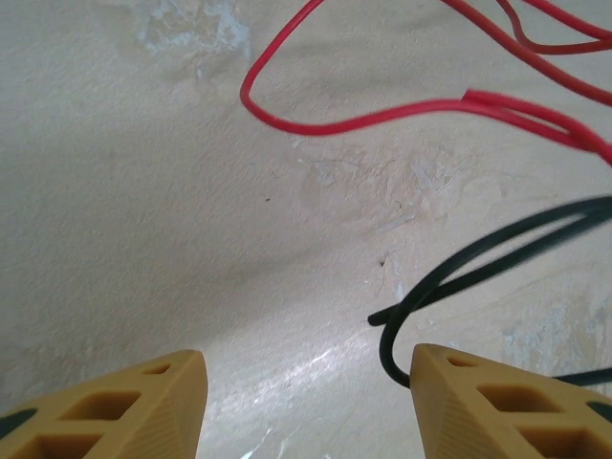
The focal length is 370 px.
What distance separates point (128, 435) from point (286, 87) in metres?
0.132

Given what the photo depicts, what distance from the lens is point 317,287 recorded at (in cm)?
15.6

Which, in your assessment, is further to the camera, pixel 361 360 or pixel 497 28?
pixel 497 28

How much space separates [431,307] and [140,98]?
0.155m

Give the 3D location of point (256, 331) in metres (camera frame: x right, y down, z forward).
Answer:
(-0.018, 0.040, 0.144)

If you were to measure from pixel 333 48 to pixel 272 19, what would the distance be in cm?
2.9

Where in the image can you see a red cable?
[382,115]

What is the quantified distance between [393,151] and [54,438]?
158 millimetres

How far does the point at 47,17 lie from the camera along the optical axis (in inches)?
4.66

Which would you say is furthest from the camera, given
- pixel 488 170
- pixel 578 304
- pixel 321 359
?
pixel 578 304

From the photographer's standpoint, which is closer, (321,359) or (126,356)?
(126,356)

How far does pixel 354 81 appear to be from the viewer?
0.167 meters

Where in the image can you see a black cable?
(497, 253)

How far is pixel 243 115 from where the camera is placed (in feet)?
0.474

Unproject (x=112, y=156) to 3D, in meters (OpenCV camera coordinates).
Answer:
(-0.064, -0.024, 0.125)

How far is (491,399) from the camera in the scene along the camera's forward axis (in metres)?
0.071

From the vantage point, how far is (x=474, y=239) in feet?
0.634

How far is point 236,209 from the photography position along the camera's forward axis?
142mm

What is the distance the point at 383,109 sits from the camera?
173mm
